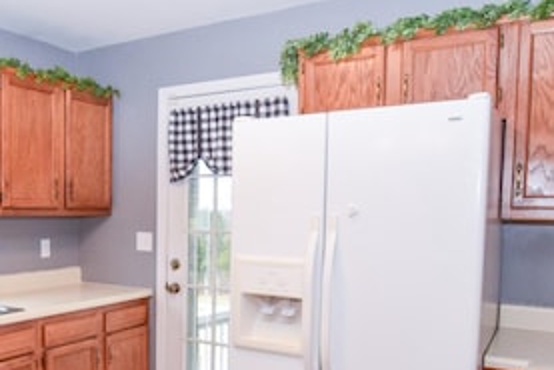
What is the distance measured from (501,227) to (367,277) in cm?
86

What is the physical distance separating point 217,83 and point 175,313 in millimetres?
1383

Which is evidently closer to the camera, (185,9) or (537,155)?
(537,155)

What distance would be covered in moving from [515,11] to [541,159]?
1.95 feet

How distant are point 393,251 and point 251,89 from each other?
1.54 m

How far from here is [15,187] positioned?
9.86 ft

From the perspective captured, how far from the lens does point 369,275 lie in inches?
88.1

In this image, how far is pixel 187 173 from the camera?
3.46m

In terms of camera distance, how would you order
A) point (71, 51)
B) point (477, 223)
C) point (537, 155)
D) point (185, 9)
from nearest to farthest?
point (477, 223)
point (537, 155)
point (185, 9)
point (71, 51)

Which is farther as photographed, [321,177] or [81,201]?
[81,201]

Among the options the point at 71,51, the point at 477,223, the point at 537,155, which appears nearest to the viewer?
the point at 477,223

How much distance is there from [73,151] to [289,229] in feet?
5.46

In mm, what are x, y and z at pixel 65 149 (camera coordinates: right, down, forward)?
(-1245, -214, 3329)

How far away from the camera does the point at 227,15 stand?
3.41m

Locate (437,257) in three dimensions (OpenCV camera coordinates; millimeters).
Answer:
(529, 260, 2163)

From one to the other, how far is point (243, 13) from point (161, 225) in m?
1.28

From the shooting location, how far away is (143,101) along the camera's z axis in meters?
3.70

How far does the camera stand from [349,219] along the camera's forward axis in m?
2.28

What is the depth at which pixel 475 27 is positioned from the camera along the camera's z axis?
2.71 metres

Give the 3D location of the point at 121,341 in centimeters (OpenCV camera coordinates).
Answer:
(-92, 92, 328)

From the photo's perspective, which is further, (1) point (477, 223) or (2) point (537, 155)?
(2) point (537, 155)

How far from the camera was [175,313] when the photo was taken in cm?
349

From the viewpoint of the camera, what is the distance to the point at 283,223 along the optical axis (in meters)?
2.38
